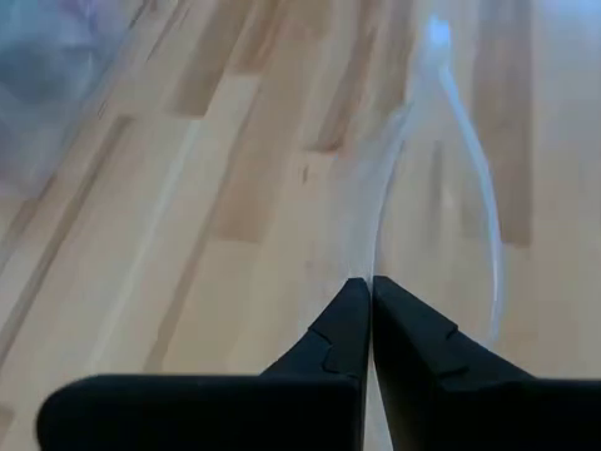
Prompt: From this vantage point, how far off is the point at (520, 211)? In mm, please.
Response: 261

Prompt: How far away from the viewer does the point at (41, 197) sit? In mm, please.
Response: 349

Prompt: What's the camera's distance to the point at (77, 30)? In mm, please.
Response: 375

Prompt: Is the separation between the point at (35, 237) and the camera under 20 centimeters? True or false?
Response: false

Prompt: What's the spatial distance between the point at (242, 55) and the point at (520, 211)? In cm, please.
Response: 27.8

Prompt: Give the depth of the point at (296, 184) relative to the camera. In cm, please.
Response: 30.6

